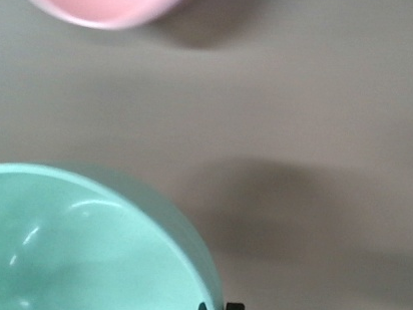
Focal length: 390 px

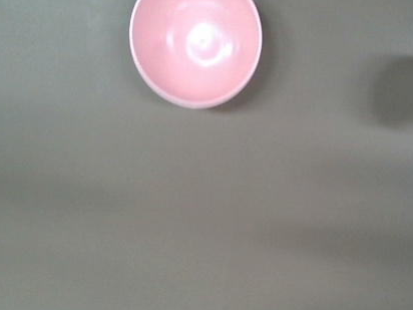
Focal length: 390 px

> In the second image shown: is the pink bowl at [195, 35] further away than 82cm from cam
no
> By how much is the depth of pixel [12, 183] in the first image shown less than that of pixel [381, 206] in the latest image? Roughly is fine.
30cm
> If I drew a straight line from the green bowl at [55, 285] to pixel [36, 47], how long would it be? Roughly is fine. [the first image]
approx. 18cm
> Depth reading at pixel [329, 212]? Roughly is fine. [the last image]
approx. 47cm
